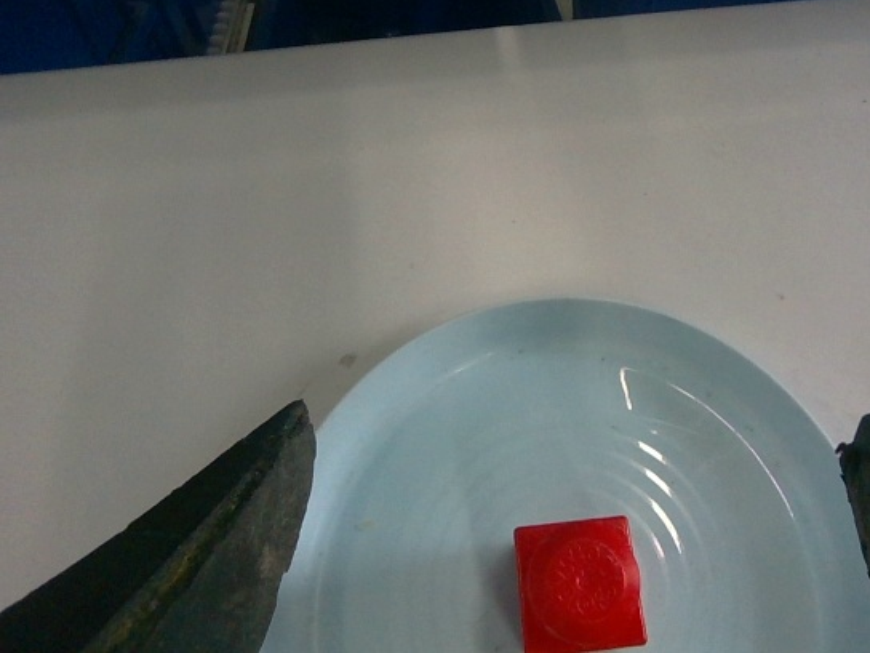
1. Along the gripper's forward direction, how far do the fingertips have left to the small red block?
~1.8 cm
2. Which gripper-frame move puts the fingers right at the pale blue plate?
Left 2.2 cm, down 10.0 cm, forward 6.1 cm
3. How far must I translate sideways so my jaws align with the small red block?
Right 0.5 cm
